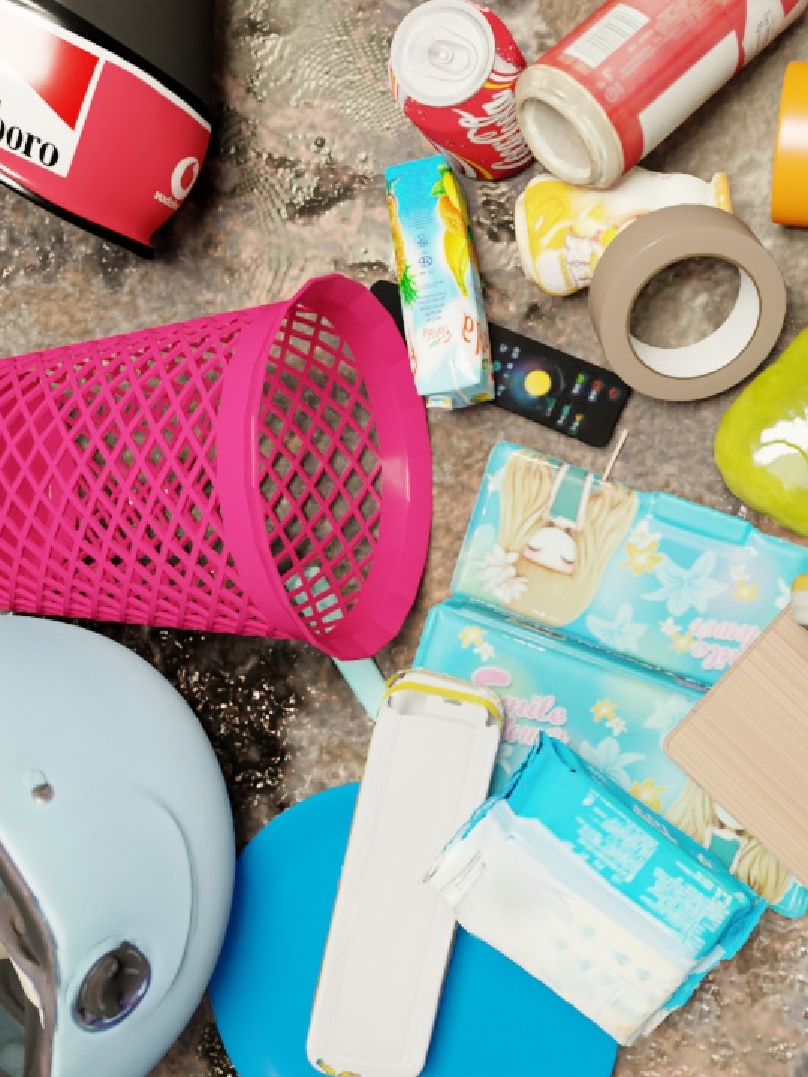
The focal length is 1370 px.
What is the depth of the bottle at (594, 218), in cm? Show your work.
Edge pixels: (515, 229), (732, 211)
Real size parallel to the image plane ≈ 11.1 cm
Apparent size = sqrt((732 - 515)^2 + (229 - 211)^2) = 218 px
Depth = focal length * real size / apparent size = 1370 * 11.1 / 218 = 69.8 cm
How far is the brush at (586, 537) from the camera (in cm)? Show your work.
Edge pixels: (605, 474), (530, 617)
Real size parallel to the image plane ≈ 8.5 cm
Apparent size = sqrt((605 - 530)^2 + (617 - 474)^2) = 161 px
Depth = focal length * real size / apparent size = 1370 * 8.5 / 161 = 72.3 cm
